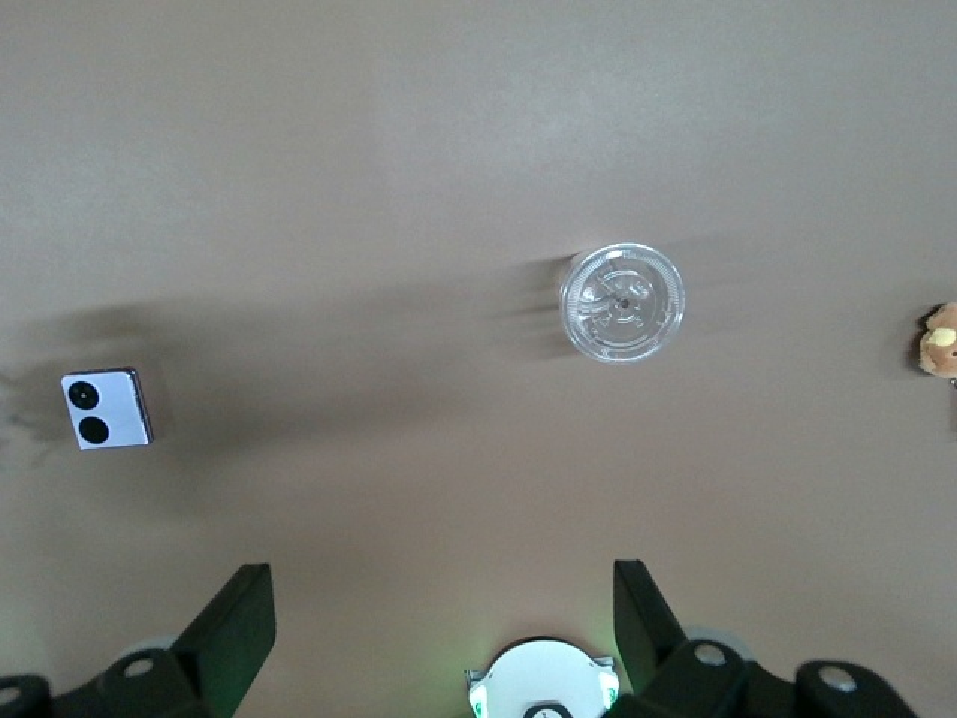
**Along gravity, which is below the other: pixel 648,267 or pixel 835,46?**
pixel 835,46

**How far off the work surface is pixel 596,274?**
0.136 meters

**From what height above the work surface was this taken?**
0.592 meters

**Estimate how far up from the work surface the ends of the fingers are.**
0.451 meters

